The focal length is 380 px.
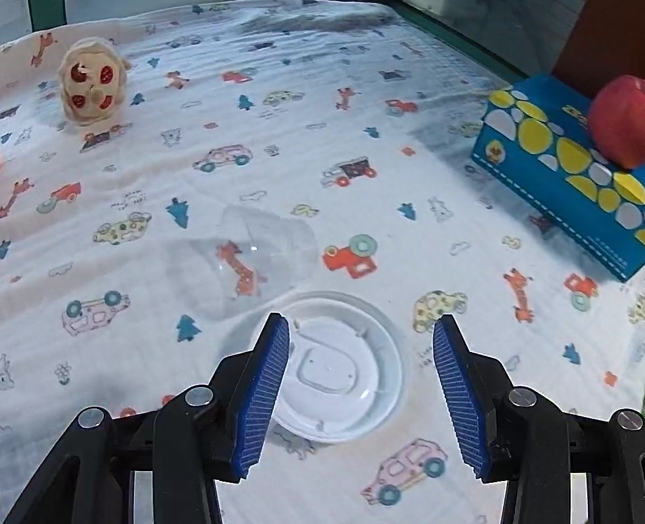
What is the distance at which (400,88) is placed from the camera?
17.51 inches

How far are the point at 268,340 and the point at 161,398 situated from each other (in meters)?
0.140

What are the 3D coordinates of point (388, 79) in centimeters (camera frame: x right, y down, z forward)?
(8.4, -24.1, 45.6)

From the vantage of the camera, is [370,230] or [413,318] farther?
[370,230]

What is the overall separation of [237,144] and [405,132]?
17.8 cm

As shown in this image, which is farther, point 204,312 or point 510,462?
point 204,312

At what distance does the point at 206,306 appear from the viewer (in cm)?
24.3

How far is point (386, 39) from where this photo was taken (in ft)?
1.801

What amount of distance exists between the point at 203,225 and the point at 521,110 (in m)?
0.296

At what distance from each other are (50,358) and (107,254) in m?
0.090

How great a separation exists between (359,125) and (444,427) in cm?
30.4

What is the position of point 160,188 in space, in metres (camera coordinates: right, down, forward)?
(-0.138, -0.059, 0.296)

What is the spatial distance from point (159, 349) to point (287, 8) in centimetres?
59.6

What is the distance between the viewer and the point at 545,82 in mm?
349

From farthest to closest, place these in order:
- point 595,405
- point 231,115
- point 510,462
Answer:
point 231,115, point 595,405, point 510,462

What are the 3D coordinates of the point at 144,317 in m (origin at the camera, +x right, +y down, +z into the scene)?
(-0.118, 0.038, 0.231)

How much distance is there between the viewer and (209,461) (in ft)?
0.221

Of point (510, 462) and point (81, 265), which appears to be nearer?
point (510, 462)

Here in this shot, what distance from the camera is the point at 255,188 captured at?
309 mm

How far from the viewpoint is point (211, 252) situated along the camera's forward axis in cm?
26.8

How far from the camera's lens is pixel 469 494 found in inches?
7.24

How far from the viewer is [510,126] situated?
0.308 metres

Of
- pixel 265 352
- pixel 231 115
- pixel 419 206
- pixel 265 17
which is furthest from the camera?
pixel 265 17
